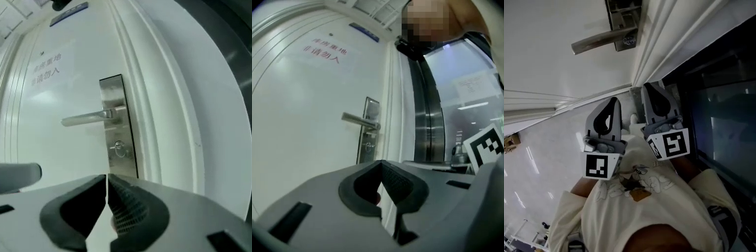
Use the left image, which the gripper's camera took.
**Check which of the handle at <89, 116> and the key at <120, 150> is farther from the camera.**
The more distant is the key.

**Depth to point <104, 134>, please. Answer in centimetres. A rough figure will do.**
I'd say 27 cm.

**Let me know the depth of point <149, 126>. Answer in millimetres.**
224 mm.

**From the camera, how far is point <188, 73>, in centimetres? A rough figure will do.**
23 cm, roughly.

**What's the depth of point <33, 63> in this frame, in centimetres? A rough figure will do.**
38 cm.

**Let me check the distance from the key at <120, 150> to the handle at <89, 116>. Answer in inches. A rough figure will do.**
Straight line: 4 in.

